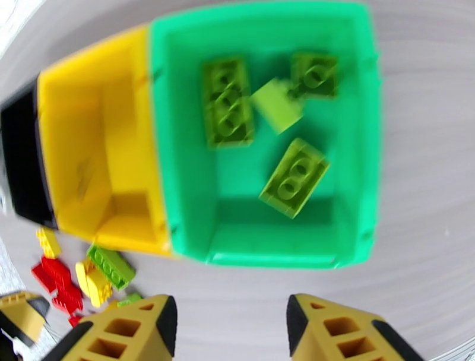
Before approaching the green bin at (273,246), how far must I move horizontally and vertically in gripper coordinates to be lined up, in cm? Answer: 2.5 centimeters to the right / 4.1 centimeters down
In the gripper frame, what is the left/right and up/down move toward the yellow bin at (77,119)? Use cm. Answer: 14.7 centimeters to the left / 5.1 centimeters up
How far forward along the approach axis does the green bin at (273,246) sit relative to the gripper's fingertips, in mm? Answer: ~83 millimeters
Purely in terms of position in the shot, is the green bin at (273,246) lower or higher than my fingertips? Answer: Higher
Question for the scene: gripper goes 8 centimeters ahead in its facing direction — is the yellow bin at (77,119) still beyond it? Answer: Yes
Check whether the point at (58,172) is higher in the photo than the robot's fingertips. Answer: Yes
